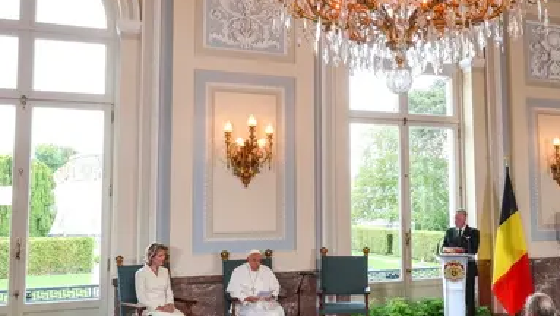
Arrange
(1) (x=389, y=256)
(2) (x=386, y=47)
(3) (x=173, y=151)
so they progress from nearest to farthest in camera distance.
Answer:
(2) (x=386, y=47), (3) (x=173, y=151), (1) (x=389, y=256)

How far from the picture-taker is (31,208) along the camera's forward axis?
21.7 feet

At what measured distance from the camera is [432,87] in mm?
8485

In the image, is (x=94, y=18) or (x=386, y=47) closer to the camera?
(x=386, y=47)

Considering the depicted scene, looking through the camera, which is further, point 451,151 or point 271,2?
point 451,151

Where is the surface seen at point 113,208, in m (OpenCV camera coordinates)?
(-1.70, 0.51, 6.76)

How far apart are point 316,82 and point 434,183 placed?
220 centimetres

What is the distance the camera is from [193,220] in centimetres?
672

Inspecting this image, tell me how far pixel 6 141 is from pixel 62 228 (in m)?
1.03

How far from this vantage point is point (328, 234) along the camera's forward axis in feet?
23.8

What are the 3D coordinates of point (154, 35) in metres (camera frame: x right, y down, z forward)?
(-1.30, -1.27, 6.81)

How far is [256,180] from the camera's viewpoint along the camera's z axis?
22.8ft

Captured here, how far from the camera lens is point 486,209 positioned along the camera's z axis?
27.0 feet

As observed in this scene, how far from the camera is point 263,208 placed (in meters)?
6.97

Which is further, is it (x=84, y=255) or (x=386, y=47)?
(x=84, y=255)

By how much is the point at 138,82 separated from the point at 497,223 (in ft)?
15.5

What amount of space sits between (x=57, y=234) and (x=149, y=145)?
1267mm

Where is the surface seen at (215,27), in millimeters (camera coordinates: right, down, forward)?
(-685, -1399, 6974)

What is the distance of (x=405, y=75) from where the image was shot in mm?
4896

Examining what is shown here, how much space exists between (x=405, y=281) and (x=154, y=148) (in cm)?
353

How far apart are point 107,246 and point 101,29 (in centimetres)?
227

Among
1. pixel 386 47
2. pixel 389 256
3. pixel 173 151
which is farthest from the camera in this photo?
pixel 389 256

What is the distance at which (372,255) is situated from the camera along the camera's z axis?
25.8ft
